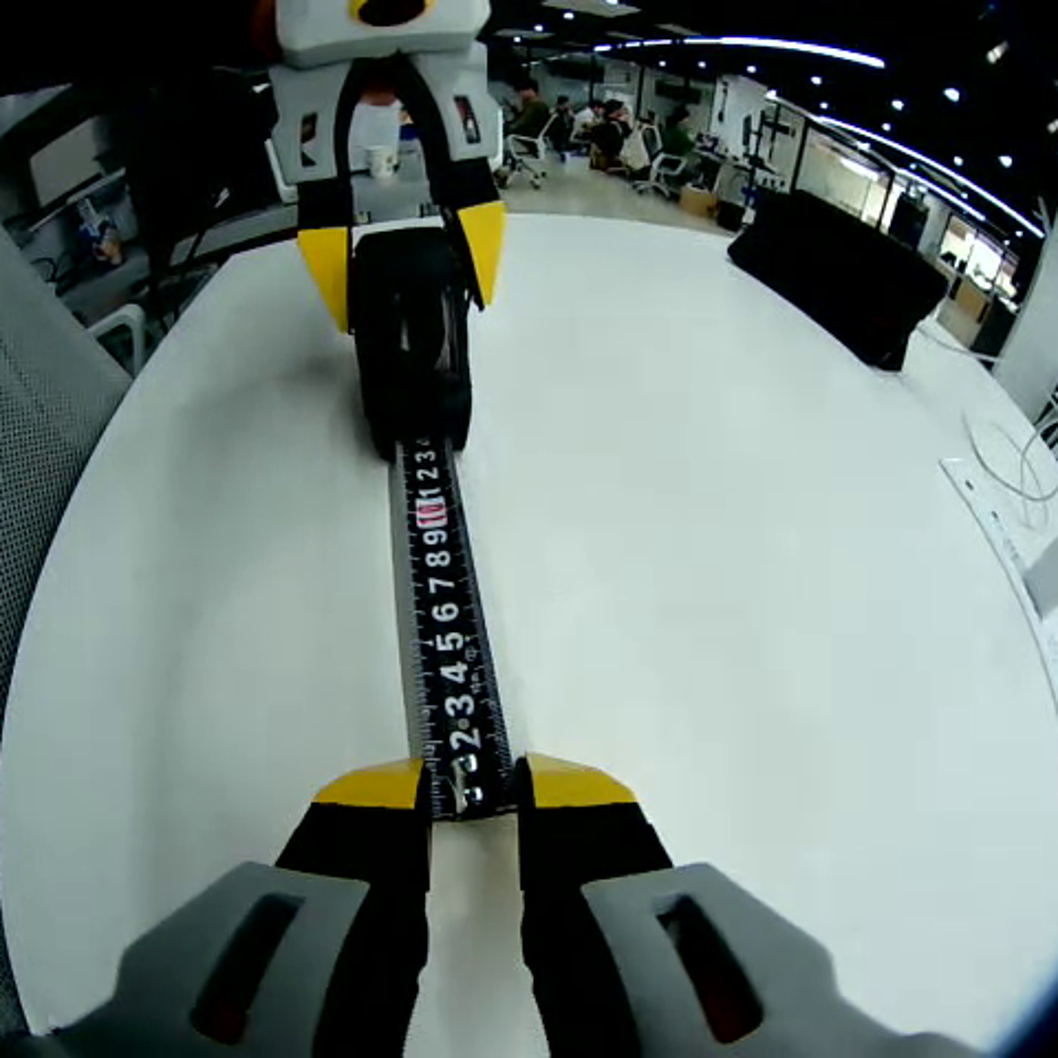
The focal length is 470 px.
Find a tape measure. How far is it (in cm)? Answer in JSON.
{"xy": [466, 748], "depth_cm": 12.0}
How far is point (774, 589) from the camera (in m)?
0.154
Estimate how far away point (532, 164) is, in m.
3.215
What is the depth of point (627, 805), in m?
0.075
